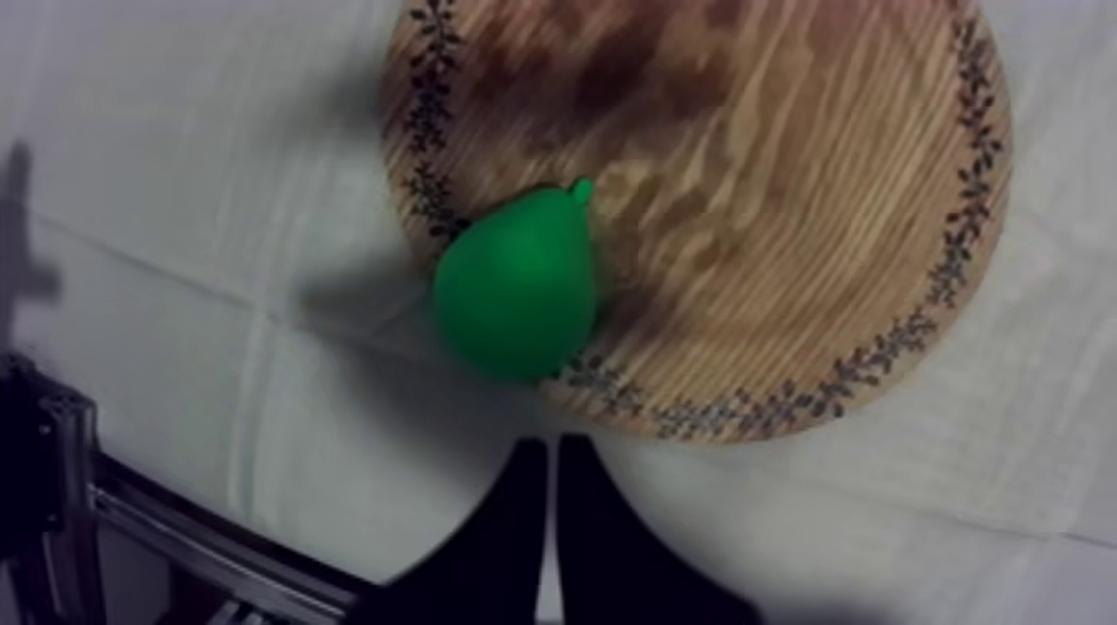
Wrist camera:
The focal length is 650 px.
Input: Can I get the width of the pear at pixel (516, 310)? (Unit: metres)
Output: 0.065 m
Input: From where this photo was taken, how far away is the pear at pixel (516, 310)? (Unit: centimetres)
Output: 23.8 cm
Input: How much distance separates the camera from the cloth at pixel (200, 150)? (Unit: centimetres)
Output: 29.0 cm
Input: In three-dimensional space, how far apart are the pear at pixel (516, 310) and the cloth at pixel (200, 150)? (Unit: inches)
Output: 7.9 in
